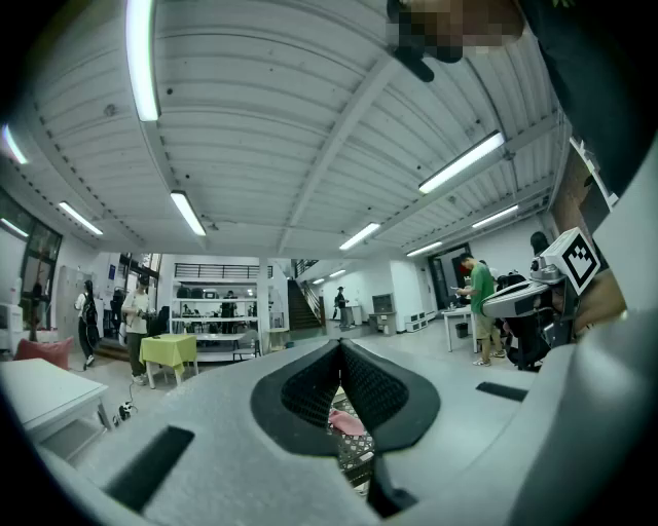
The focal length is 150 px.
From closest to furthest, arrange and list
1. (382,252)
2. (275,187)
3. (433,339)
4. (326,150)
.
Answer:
(326,150) → (275,187) → (433,339) → (382,252)

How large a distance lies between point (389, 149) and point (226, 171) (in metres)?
2.01

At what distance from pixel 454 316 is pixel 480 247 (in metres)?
2.57

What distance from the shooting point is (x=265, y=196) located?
7.153ft

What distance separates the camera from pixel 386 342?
3.64m

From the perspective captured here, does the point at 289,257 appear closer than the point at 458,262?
Yes

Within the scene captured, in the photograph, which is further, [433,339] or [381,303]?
[381,303]

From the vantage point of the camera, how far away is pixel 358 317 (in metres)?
5.37

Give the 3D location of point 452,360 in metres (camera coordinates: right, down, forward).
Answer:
(1.870, 1.546, 1.905)

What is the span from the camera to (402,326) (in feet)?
14.33

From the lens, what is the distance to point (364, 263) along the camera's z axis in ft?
18.06

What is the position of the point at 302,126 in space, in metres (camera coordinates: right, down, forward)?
(-0.326, -1.360, 1.236)

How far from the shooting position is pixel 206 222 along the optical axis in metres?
2.35

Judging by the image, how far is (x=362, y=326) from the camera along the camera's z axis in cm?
490.0

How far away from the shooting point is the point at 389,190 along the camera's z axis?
2.34 m

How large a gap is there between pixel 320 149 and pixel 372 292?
14.779ft

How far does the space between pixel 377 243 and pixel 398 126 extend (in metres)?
3.45

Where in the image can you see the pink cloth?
(349,421)
